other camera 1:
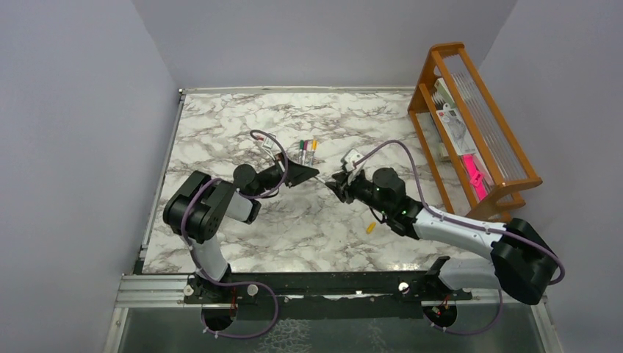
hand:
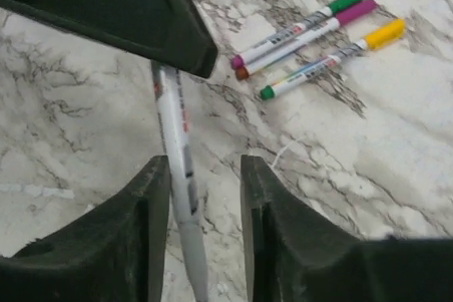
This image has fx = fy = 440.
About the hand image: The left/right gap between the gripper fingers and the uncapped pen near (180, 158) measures 1.0 cm to the left.
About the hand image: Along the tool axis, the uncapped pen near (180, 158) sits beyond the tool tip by 0.9 cm.
